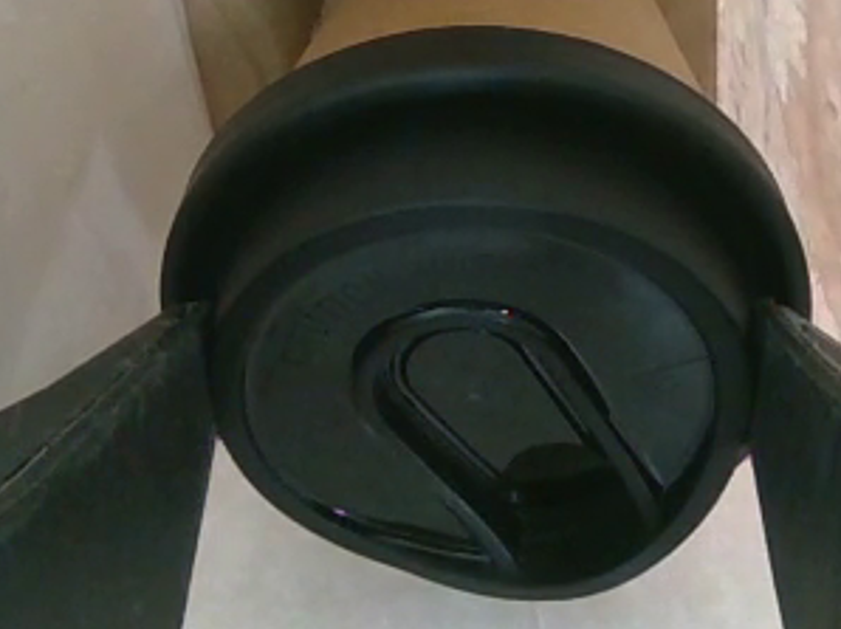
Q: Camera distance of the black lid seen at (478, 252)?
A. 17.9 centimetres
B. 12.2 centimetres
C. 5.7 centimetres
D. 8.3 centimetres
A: B.
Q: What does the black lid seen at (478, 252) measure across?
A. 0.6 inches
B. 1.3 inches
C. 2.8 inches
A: C.
